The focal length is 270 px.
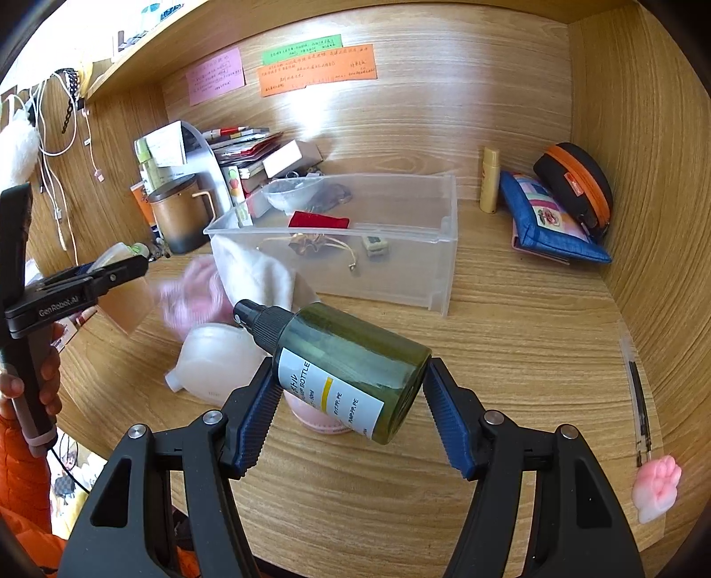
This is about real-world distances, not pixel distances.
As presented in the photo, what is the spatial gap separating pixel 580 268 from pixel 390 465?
319 millimetres

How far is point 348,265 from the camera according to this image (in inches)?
9.35

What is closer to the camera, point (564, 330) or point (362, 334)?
point (362, 334)

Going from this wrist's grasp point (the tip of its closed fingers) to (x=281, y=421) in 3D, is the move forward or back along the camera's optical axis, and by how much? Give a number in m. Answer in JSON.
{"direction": "forward", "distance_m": 0.045}

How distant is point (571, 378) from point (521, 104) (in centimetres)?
38.5

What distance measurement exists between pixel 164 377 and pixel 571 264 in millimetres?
475

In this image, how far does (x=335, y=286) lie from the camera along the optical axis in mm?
263

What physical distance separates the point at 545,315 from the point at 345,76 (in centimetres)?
43.2

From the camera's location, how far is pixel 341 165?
441 mm

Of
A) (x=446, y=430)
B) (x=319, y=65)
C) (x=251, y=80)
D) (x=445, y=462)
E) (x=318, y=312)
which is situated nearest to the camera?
(x=446, y=430)

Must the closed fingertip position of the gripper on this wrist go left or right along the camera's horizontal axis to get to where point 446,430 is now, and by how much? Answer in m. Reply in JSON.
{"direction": "right", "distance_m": 0.031}

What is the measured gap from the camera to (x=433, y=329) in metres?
0.22

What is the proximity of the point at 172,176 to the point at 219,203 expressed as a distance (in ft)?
0.41

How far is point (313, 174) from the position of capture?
412 millimetres

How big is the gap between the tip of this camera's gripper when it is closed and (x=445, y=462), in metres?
0.09

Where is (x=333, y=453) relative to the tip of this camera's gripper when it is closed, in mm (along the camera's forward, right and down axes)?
(24, -12, 63)

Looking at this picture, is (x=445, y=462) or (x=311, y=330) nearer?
(x=311, y=330)

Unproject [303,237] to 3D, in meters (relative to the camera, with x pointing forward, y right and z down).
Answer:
(0.229, -0.041, -0.050)

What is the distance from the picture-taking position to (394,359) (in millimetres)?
90

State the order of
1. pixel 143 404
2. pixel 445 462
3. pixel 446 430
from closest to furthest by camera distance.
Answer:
pixel 446 430 < pixel 445 462 < pixel 143 404

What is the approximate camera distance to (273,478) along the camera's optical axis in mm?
141

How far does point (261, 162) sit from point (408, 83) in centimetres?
26.8

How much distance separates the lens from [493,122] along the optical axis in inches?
12.52

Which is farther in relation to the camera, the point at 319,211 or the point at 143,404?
the point at 319,211

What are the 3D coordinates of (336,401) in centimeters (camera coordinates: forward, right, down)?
(9.0, -0.5, 3.6)

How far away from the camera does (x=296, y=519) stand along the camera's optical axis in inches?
4.73

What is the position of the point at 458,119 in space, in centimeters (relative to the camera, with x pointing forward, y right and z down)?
(33.7, 16.6, -27.2)
